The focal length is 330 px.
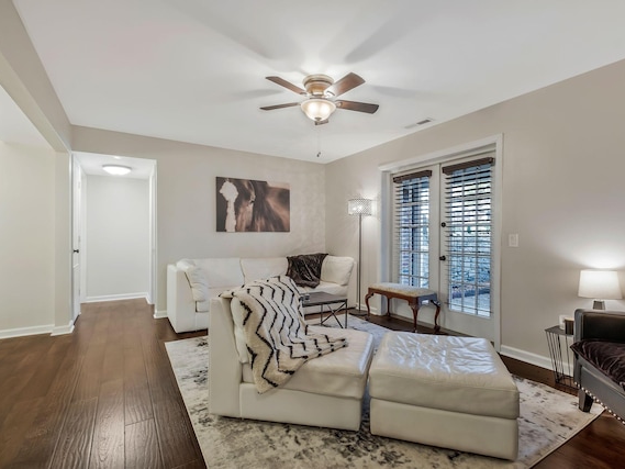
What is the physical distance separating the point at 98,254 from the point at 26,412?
415 cm

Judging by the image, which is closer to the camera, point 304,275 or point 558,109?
point 558,109

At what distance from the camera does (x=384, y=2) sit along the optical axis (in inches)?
72.5

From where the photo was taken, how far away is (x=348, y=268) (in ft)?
16.1

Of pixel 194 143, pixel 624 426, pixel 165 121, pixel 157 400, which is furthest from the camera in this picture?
pixel 194 143

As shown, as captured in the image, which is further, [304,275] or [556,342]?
[304,275]

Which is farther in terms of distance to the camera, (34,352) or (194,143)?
(194,143)

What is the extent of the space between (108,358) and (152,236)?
8.10 ft

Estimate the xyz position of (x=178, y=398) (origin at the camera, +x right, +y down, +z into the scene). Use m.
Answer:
(-0.95, 1.17, 2.38)

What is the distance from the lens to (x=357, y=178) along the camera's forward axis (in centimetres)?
512

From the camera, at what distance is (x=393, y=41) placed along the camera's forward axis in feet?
7.15

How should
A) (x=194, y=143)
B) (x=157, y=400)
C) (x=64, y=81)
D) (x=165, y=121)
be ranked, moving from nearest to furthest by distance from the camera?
1. (x=157, y=400)
2. (x=64, y=81)
3. (x=165, y=121)
4. (x=194, y=143)

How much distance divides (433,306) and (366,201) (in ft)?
5.55

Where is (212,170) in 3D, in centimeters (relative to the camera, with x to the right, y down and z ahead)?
(-148, -95, 493)

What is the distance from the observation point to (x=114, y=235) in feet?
19.5

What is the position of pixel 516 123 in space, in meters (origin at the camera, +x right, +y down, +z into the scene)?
(1.94, -1.05, 3.00)

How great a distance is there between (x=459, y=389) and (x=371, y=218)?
10.9ft

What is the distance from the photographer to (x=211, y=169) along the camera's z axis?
4.92 m

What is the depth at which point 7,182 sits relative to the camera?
385 cm

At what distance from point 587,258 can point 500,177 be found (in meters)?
1.05

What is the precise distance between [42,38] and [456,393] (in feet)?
11.2

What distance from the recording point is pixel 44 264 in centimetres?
403

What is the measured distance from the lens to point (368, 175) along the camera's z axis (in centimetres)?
489
